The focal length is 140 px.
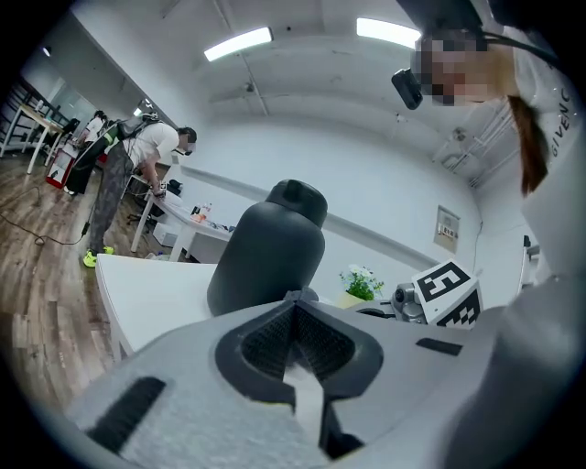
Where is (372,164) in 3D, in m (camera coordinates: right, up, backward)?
(1.085, 0.962, -1.662)

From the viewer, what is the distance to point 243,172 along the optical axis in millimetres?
2053

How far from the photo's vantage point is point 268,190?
6.173 ft

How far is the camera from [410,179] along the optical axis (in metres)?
1.52

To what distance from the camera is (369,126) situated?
171.8 cm

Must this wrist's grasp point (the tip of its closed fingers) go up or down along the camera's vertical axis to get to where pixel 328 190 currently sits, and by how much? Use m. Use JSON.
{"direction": "up", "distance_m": 0.615}

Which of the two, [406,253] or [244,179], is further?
[244,179]

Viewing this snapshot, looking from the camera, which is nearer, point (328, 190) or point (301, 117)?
point (328, 190)

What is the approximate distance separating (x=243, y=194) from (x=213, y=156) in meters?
1.25

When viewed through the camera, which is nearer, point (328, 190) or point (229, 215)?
point (328, 190)

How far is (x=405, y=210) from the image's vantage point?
1473mm

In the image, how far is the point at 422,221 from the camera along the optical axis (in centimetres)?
140.0

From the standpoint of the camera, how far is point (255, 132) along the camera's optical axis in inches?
87.07

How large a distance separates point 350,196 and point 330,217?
0.37m

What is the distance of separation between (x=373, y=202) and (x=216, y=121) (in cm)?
390.4

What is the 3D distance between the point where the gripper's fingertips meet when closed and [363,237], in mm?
1703

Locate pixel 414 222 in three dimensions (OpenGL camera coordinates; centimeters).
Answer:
(151.4, 14.4, -142.3)

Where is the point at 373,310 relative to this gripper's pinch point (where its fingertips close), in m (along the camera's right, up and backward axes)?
(0.110, -0.062, -0.065)

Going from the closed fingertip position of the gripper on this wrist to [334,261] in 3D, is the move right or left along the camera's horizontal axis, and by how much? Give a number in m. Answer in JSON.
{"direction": "right", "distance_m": 0.478}

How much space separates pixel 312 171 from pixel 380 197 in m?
0.96

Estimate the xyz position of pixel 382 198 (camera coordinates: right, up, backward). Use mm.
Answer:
(1117, 447, -1558)

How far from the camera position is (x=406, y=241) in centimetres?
140.7

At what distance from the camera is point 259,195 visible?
1.98m

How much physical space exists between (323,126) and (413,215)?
1.92m

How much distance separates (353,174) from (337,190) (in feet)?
1.10
